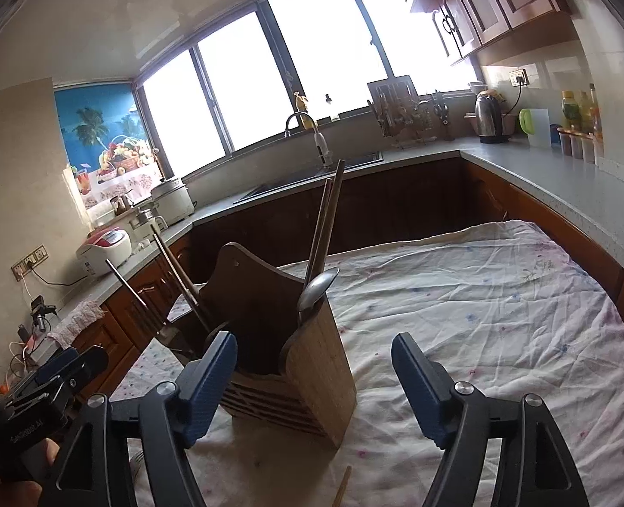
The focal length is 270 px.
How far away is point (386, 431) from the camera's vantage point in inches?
7.70

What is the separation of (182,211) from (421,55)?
1962 millimetres

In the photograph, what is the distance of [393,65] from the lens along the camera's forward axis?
54.94 inches

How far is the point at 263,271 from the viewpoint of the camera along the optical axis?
0.20m

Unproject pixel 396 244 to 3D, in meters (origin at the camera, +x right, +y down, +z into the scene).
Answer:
(0.154, -0.018, 0.465)

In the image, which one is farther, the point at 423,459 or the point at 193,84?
the point at 193,84

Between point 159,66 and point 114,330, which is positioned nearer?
point 114,330

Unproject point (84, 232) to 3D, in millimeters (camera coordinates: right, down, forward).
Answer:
(-1389, -148, 1177)

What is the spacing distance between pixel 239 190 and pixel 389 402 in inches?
74.36

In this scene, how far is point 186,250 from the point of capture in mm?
1339

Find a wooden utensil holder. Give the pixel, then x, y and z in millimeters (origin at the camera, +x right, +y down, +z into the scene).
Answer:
[306, 370], at (-3, 75, 160)

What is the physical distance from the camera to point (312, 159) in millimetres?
1667

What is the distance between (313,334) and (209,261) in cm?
146.2

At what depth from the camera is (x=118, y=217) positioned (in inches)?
54.64

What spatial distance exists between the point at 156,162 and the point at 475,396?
2.57m

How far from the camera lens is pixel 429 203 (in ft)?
3.54

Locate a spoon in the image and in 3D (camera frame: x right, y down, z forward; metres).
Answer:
[316,291], at (0.003, 0.022, 0.157)

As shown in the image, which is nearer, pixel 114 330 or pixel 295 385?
pixel 295 385

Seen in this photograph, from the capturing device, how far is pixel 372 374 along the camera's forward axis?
0.26 m
